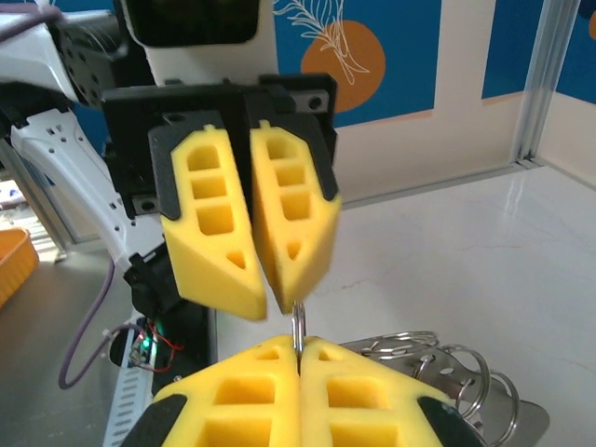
range the spot at [154, 345] to the spot at [535, 279] (inches):
21
Euclidean the spot at [223, 304]–the spot at [269, 101] (inches):
3
the spot at [324, 194] distance from lens (inches):
5
more remote of the spot at [223, 304] and the spot at [341, 236]:
spot at [341, 236]
